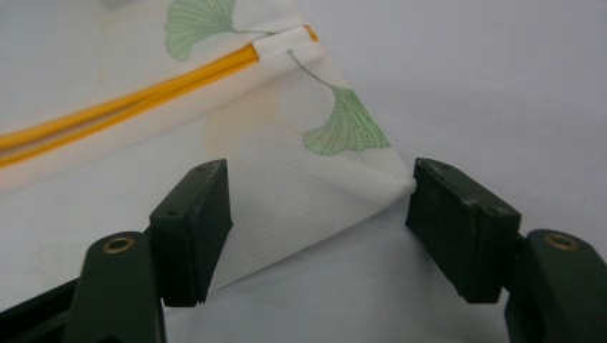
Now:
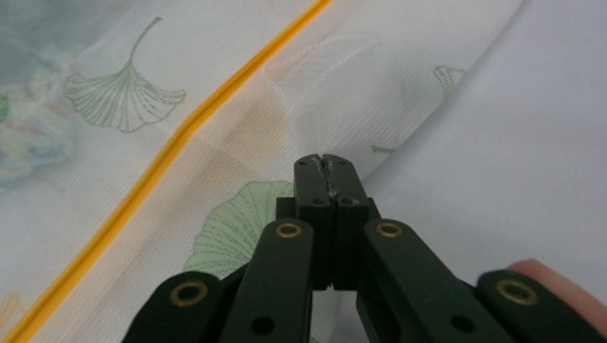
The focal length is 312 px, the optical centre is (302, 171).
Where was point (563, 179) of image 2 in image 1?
[474, 102]
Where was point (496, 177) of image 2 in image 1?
[414, 103]
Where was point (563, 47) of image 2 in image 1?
out of view
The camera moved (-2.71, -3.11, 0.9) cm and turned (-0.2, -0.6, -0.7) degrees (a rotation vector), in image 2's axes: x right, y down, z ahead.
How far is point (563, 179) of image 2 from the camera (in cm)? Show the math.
In image 1: (474, 102)
Lens distortion: small
Without the rotation = (474, 102) rotated by (0.2, 0.6, 0.7) degrees = (479, 103)
Parallax in x = 479 - 563 = -84 px
Pixels from centre = 479 - 302 = 177 px
Depth = (focal length * move right - pixels from centre * move ahead) / parallax = (312 * (-2.71) - 177 * 0.9) / (-84) = (-845.52 - 159.3) / (-84) = -1004.82 / (-84) = 12.0 cm
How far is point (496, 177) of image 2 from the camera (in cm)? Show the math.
In image 1: (414, 103)
Lens distortion: small
Without the rotation = (414, 103) rotated by (0.2, 0.6, 0.7) degrees = (419, 103)
Parallax in x = 419 - 496 = -77 px
Pixels from centre = 419 - 302 = 117 px
Depth = (focal length * move right - pixels from centre * move ahead) / parallax = (312 * (-2.71) - 117 * 0.9) / (-77) = (-845.52 - 105.3) / (-77) = -950.82 / (-77) = 12.3 cm
